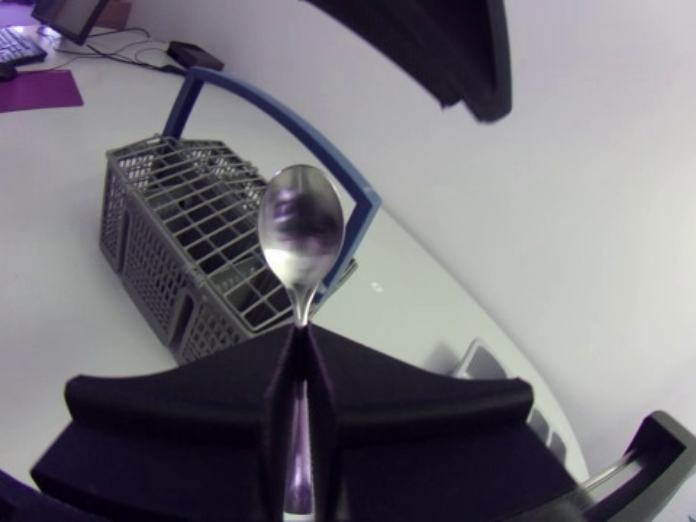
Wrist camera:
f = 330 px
i need the depth for point [371, 340]

Approximately 433 mm

Which one is less deep in the scene, point [505, 277] or point [253, 197]?

Point [253, 197]

Report the depth value at point [328, 28].

Approximately 728 mm

What depth would a depth sensor at the camera report for point [532, 23]?

Approximately 485 mm

Depth-wise, point [340, 180] or point [31, 199]: which comes first?

Point [340, 180]

how far apart point [371, 340] and point [340, 180]

Approximately 277 mm

Please compute the straight-line distance between point [31, 199] and point [253, 197].

Approximately 291 mm

